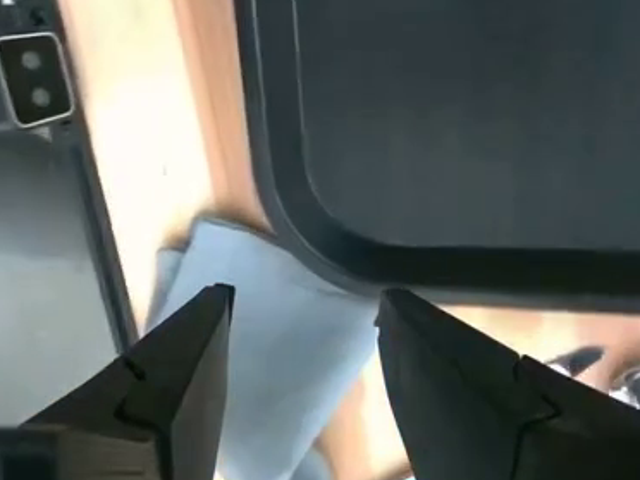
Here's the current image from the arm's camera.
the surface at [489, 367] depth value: 0.08 m.
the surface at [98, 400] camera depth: 0.06 m.
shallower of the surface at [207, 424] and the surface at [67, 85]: The surface at [207, 424].
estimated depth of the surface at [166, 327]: 0.08 m.
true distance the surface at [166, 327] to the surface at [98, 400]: 0.02 m.
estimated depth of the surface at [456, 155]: 0.26 m.
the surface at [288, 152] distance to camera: 0.27 m.
